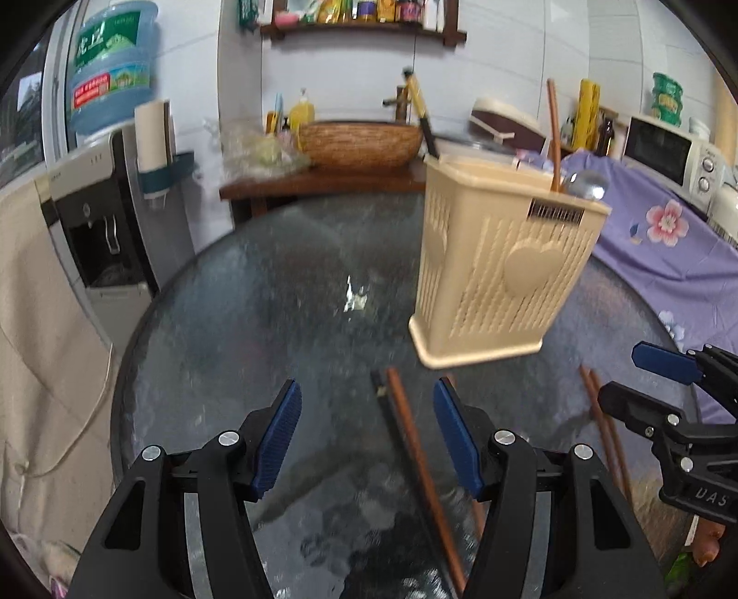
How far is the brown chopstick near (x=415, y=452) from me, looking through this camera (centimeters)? 17.4 cm.
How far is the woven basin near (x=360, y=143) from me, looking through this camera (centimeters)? 64.2 cm.
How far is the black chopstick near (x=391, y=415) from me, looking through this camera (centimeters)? 19.8 cm.
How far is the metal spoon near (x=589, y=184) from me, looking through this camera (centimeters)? 17.0 cm.
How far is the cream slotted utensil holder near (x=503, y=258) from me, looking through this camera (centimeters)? 16.6 cm.
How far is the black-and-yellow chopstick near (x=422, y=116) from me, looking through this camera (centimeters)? 16.2 cm.
